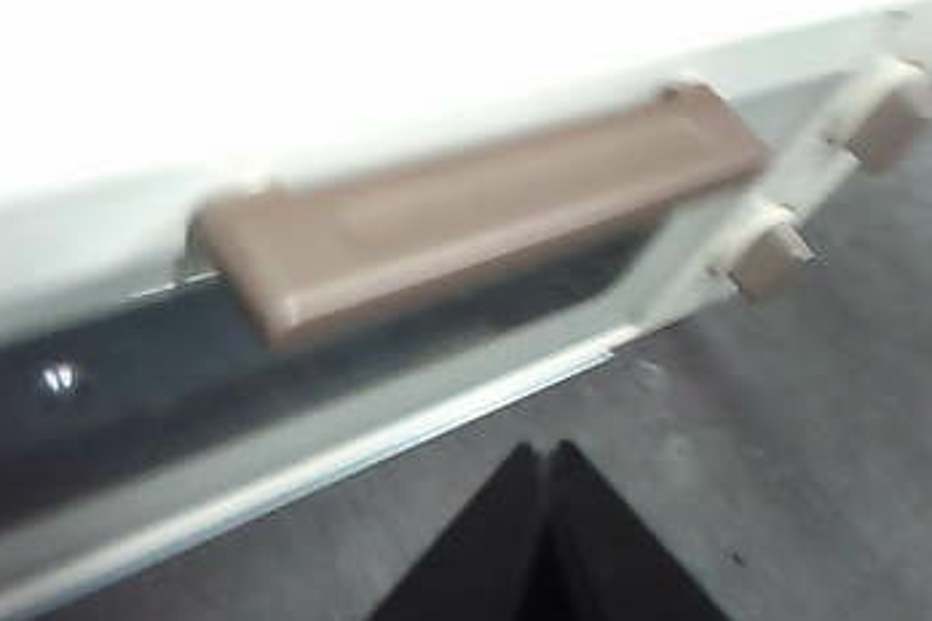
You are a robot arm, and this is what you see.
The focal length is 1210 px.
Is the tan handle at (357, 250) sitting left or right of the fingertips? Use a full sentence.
For alignment with the tan handle, the direction of travel is left.
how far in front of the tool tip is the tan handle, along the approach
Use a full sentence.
Projected onto the approach axis, the distance from the fingertips to the tan handle comes to 3.5 inches.
